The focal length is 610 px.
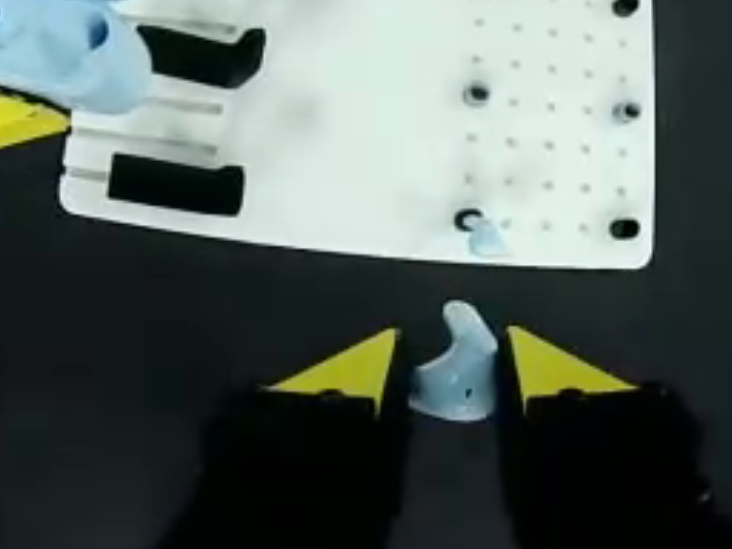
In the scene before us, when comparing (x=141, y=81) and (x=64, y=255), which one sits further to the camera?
(x=64, y=255)

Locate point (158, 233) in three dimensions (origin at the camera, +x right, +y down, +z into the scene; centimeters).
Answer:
(-10.0, -1.6, 28.0)

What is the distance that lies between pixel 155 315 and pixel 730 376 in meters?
0.304

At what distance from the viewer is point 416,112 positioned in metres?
0.277

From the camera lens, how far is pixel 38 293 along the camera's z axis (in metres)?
0.279

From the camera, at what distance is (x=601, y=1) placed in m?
0.278

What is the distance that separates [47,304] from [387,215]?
17.9 cm

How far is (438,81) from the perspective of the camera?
27.6 centimetres

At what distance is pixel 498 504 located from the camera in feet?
0.965

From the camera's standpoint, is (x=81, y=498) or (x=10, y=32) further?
(x=81, y=498)

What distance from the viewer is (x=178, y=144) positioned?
0.894 ft

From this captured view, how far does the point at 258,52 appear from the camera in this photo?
0.243 m

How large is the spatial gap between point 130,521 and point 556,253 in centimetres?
26.3

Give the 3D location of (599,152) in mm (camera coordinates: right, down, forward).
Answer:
(115, -58, 281)

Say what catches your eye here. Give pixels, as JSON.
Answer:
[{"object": "small light blue earbud", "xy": [456, 373]}]

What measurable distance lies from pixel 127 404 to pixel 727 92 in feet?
1.196

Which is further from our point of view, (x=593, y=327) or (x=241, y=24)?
(x=593, y=327)

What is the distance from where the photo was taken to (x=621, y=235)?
0.278m
